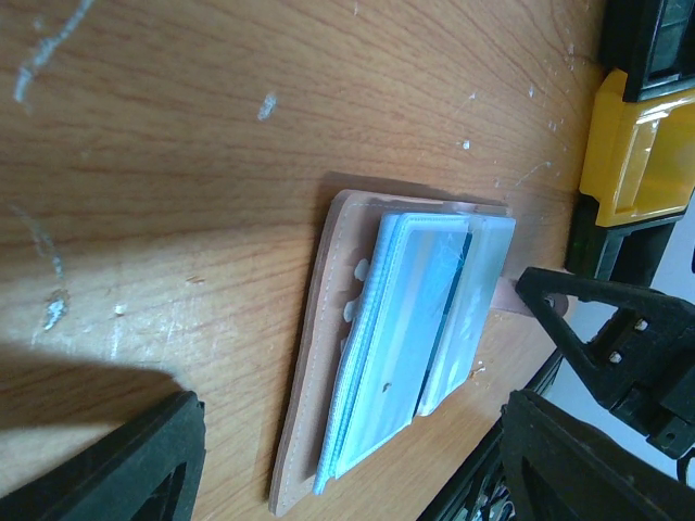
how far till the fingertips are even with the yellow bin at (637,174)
251 mm

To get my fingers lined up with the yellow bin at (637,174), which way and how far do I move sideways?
221 mm to the right

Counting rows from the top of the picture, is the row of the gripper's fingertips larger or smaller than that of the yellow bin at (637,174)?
larger

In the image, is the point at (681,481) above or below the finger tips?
below

